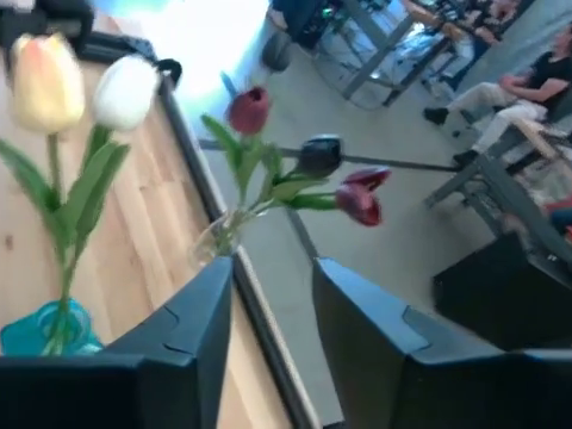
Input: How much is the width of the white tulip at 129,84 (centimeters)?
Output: ~3.4 centimeters
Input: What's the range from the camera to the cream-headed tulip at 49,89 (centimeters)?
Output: ~18.8 centimeters
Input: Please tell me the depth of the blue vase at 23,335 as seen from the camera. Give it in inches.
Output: ~12.7 inches
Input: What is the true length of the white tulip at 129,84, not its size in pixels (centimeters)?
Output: ~4.8 centimeters
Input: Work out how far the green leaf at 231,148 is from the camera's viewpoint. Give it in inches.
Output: ~14.5 inches
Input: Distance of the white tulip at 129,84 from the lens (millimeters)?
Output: ~232 millimeters
